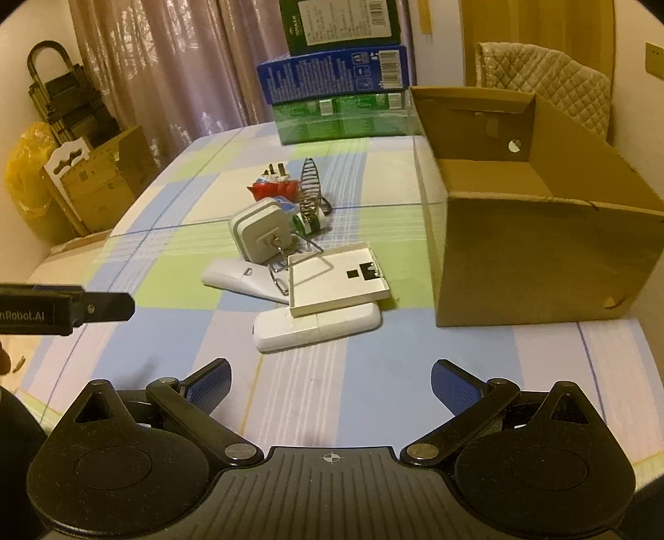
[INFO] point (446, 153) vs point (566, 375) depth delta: 10.2 inches
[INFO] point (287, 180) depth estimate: 16.3 inches
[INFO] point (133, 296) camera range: 14.3 inches
